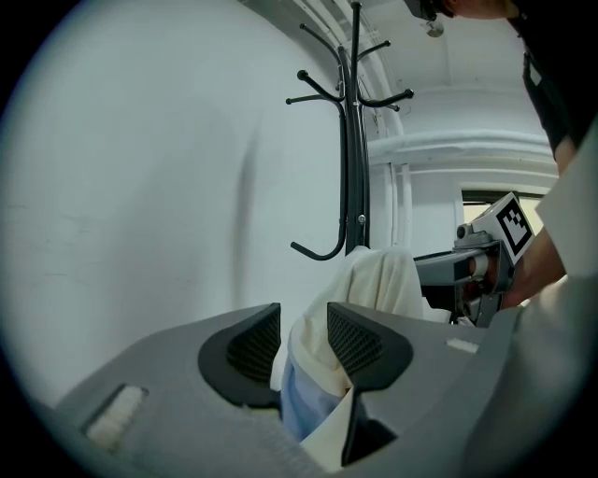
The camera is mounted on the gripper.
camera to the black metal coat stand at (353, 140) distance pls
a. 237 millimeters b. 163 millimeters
a.
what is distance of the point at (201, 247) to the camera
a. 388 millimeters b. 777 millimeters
a.
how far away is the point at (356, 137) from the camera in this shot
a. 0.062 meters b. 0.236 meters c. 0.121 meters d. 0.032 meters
b.
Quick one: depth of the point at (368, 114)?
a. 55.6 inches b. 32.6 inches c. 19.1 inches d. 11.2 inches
a.
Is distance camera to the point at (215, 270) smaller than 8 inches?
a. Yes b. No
b.
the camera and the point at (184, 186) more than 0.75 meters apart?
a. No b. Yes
a.
